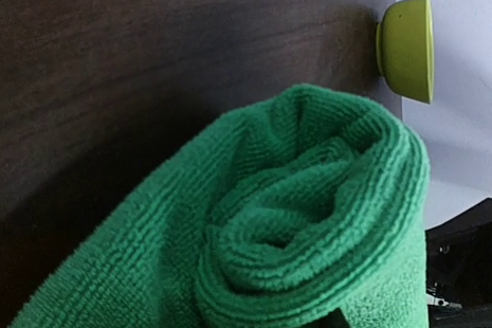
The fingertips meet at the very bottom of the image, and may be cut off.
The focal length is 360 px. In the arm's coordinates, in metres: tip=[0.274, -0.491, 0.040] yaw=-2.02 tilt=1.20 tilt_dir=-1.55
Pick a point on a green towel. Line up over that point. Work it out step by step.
Green towel: pixel (281, 220)
Going straight down, the gripper lands at: (296, 321)
Gap right in the image ≈ -0.019 m
Gap up in the image ≈ 0.034 m
Image right, in the arm's axes = (cos(yaw), sin(yaw)) = (cos(-2.02), sin(-2.02)) = (-0.434, -0.901)
Image up, in the arm's axes = (-sin(yaw), cos(yaw)) = (0.901, -0.434)
Move = gap right × image right + gap up × image up = -0.019 × (-0.434, -0.901) + 0.034 × (0.901, -0.434) = (0.039, 0.002) m
New position = tip + move = (0.274, -0.491) + (0.039, 0.002) = (0.313, -0.489) m
Length of the move = √(0.039² + 0.002²) = 0.039 m
Lined up already (within 0.02 m)? 0.039 ≥ 0.02, so no
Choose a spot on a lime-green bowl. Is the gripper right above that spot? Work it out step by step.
Lime-green bowl: pixel (404, 40)
Going straight down, the gripper lands at: (296, 321)
Gap right in the image ≈ 0.227 m
Gap up in the image ≈ 0.142 m
Image right, in the arm's axes = (cos(yaw), sin(yaw)) = (cos(-2.02), sin(-2.02)) = (-0.434, -0.901)
Image up, in the arm's axes = (-sin(yaw), cos(yaw)) = (0.901, -0.434)
Move = gap right × image right + gap up × image up = 0.227 × (-0.434, -0.901) + 0.142 × (0.901, -0.434) = (0.029, -0.266) m
New position = tip + move = (0.274, -0.491) + (0.029, -0.266) = (0.303, -0.757) m
Length of the move = √(0.029² + (-0.266)²) = 0.268 m
Lined up (within 0.02 m)? 0.268 ≥ 0.02, so no
